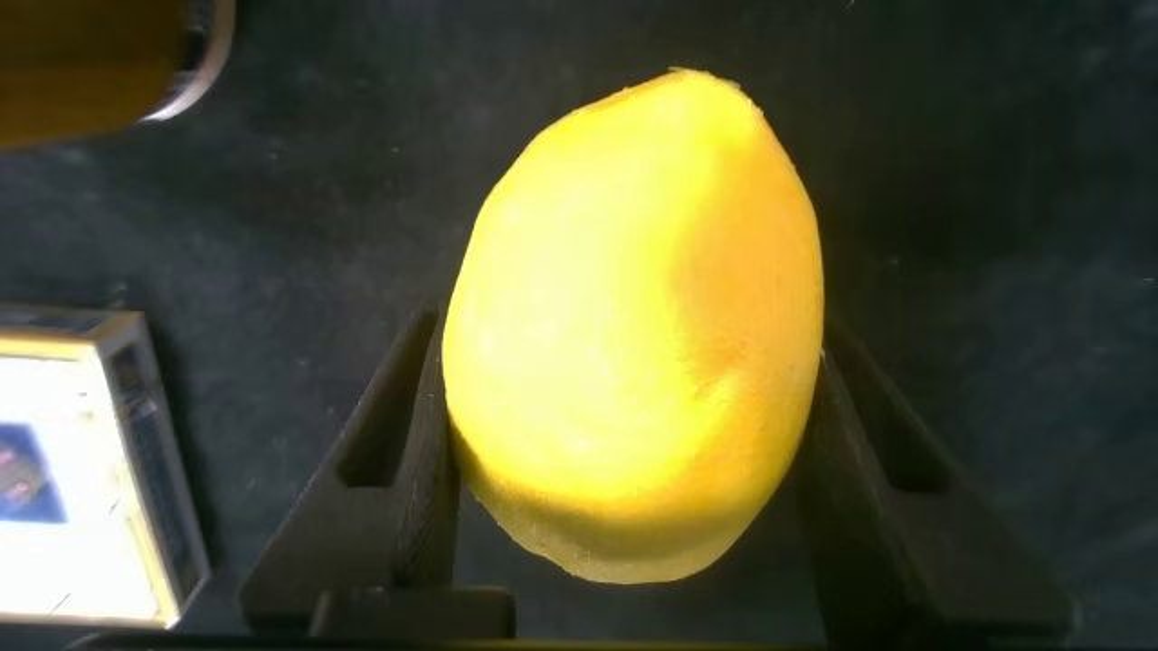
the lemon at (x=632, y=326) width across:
6 centimetres
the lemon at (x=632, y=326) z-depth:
8 centimetres
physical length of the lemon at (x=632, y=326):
9 centimetres
